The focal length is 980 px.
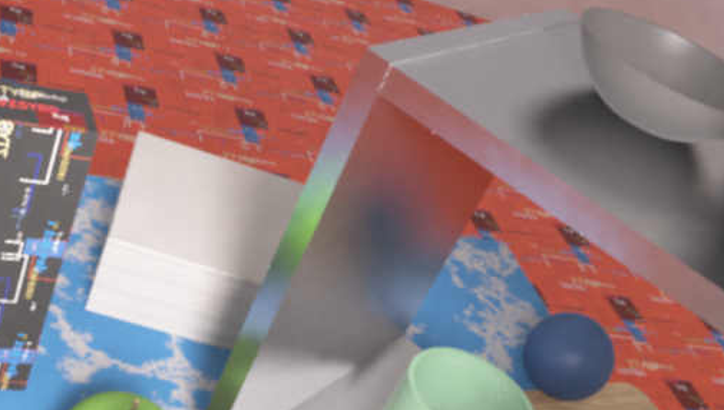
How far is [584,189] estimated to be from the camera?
38.2 centimetres

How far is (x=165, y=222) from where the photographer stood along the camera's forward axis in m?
0.62

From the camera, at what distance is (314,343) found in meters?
0.55

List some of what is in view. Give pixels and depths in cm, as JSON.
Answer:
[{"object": "bowl", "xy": [675, 72], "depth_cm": 51.2}, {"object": "box", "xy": [189, 241], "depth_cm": 61.8}, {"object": "ball", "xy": [568, 356], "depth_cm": 70.3}]

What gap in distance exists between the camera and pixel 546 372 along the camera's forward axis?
0.71 metres

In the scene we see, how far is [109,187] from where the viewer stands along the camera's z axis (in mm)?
738

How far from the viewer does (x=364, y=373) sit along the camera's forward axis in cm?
65.4

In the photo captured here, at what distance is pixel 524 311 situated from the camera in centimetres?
83.0

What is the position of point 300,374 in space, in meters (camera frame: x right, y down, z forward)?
(-0.036, 0.100, 0.569)

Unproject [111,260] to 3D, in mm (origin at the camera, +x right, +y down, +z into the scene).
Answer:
(-155, 34, 596)

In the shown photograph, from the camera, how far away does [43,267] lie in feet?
1.61
